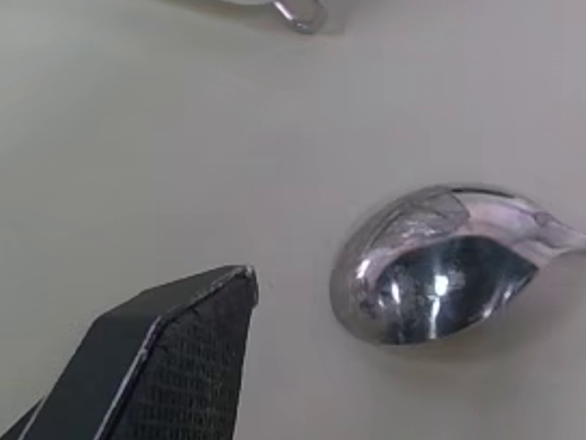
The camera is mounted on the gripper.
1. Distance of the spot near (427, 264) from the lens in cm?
17.2 centimeters
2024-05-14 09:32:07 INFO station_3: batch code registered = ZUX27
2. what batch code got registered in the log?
ZUX27
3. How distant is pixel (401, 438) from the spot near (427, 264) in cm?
3.7 centimeters
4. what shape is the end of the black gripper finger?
it narrows to a blunt, angled tip.
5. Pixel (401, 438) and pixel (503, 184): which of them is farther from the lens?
pixel (503, 184)
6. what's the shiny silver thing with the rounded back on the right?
it's a metal spoon.
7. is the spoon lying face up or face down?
face down
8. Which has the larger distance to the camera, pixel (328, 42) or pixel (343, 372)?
pixel (328, 42)
